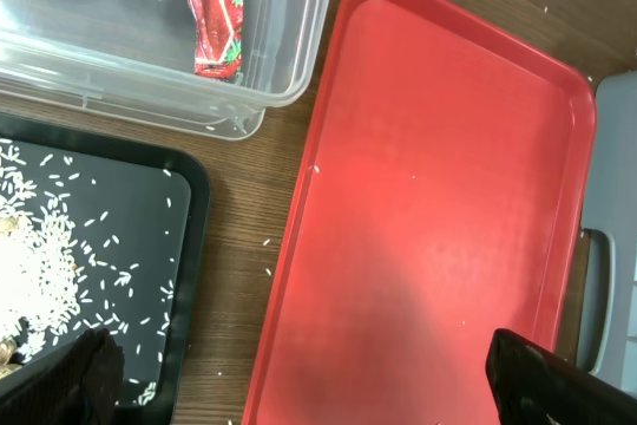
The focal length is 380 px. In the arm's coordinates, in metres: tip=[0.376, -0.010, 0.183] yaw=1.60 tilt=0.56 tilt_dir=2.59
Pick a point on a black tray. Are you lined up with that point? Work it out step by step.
Black tray: pixel (182, 272)
Spot straight below the gripper: (217, 260)
Offset right in the picture ≈ -0.024 m
Offset up in the picture ≈ -0.007 m
Picture right, in the arm's axes = (cos(yaw), sin(yaw)) = (cos(1.60), sin(1.60)) = (-0.029, 1.000)
Picture up, in the arm's axes = (-sin(yaw), cos(yaw)) = (-1.000, -0.029)
Move = offset right × picture right + offset up × picture up = -0.024 × (-0.029, 1.000) + (-0.007) × (-1.000, -0.029) = (0.008, -0.024) m
New position = tip + move = (0.376, -0.010) + (0.008, -0.024) = (0.384, -0.034) m
Distance to move = √(0.008² + (-0.024)²) = 0.025 m
Lined up (within 0.02 m)? 0.025 ≥ 0.02, so no
